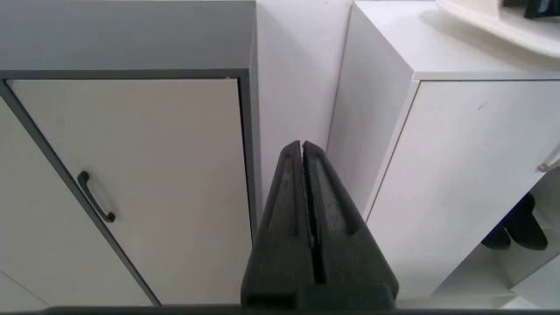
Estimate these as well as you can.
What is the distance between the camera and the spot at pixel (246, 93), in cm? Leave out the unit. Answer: 27.6
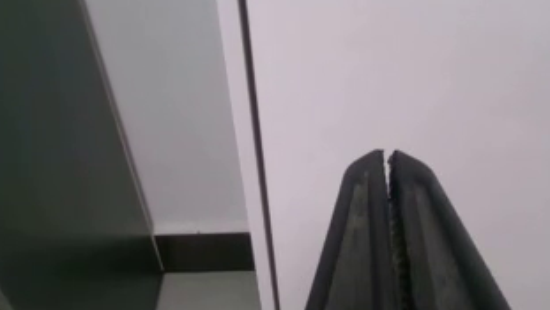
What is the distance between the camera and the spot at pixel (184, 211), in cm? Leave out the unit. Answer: 65.5
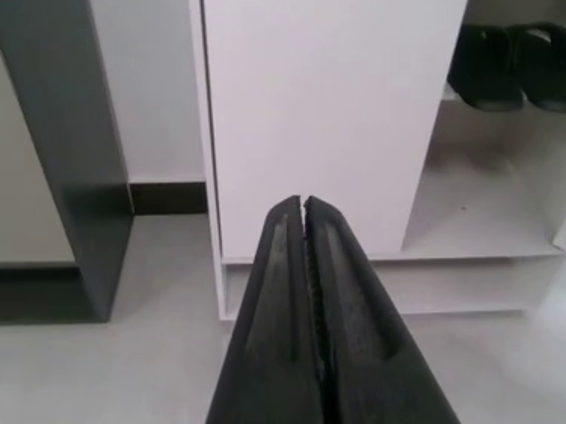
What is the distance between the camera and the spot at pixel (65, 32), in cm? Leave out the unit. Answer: 54.6
